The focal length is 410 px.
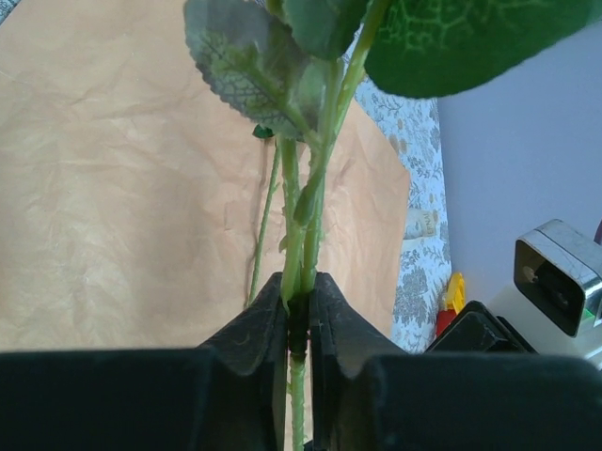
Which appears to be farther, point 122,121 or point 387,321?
point 387,321

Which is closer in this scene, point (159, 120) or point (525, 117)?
point (159, 120)

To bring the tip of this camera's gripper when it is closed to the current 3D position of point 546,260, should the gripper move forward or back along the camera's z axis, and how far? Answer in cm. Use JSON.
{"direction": "forward", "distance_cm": 3.1}

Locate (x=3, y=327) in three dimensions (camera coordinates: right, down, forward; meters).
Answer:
(-0.163, 0.056, 0.222)

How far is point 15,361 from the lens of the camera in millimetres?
33

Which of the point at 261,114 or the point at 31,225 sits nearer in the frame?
the point at 261,114

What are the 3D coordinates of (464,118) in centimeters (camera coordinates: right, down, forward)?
(35.6, -23.3, 87.3)

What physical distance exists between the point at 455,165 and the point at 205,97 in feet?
2.193

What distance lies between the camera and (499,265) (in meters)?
0.818

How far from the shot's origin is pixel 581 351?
0.185 meters

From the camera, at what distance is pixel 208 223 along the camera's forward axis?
0.352 m

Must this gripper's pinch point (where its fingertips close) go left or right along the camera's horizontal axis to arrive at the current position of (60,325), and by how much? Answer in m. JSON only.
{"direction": "left", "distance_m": 0.148}

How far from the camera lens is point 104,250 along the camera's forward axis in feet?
0.907

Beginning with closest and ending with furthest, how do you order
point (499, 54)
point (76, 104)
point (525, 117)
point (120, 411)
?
point (120, 411)
point (499, 54)
point (76, 104)
point (525, 117)

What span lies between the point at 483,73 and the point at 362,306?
497mm

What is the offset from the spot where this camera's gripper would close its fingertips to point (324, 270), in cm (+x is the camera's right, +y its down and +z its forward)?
(2.7, 3.0, 31.1)

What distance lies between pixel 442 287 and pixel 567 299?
65.0 centimetres

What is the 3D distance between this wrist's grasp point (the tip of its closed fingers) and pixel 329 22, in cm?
9.4

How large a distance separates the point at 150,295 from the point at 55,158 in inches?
4.43

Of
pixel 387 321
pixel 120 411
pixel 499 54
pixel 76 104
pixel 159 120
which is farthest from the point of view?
pixel 387 321

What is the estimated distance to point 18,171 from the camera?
24.2cm

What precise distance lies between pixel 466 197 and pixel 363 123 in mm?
451

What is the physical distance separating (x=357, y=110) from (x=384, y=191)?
0.405 feet

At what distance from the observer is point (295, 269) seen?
0.368 feet

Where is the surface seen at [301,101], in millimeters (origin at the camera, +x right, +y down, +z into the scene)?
(0, -25, 84)

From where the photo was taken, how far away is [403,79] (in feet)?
0.255

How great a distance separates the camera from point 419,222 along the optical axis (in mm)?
733
